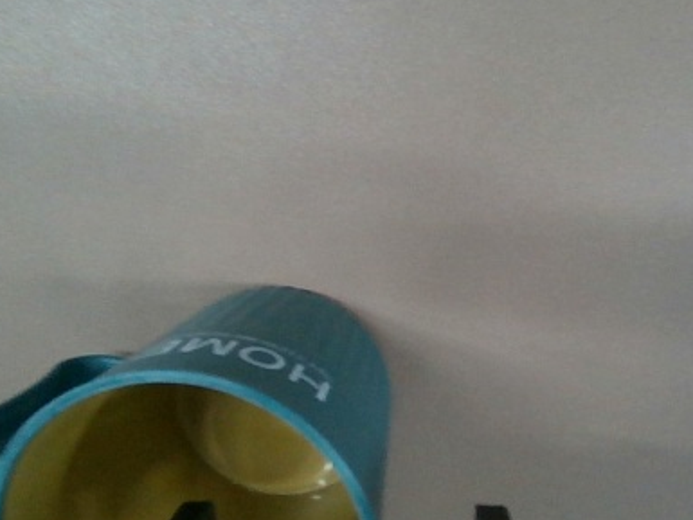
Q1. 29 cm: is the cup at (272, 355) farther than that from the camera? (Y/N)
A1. N

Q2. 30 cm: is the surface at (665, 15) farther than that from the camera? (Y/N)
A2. N

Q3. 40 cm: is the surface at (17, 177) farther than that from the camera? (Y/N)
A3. N

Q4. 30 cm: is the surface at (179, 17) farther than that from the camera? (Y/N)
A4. N

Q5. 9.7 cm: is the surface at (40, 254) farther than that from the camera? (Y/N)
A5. Y

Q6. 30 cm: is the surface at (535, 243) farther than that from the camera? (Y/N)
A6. N

